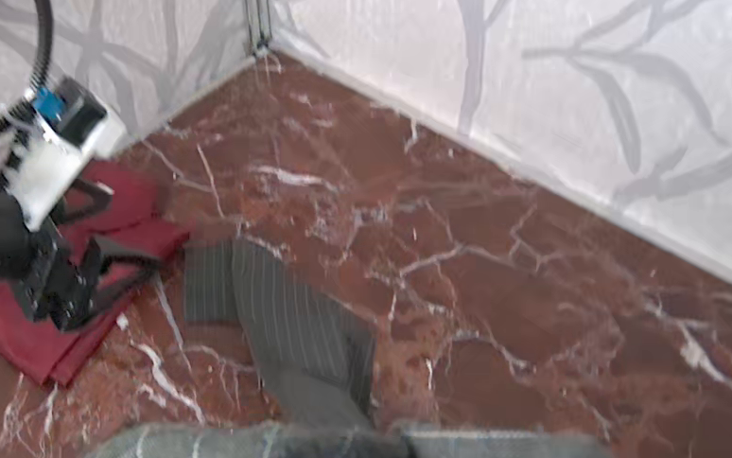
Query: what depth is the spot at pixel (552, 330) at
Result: Roughly 71.0 cm from the viewpoint.
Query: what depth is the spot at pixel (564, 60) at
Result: Roughly 77.0 cm from the viewpoint.
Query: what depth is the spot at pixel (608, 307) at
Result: Roughly 73.1 cm from the viewpoint.
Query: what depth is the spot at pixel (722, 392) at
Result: Roughly 67.9 cm from the viewpoint.
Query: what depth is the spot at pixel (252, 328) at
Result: Roughly 67.9 cm from the viewpoint.
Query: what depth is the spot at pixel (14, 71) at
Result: Roughly 75.9 cm from the viewpoint.
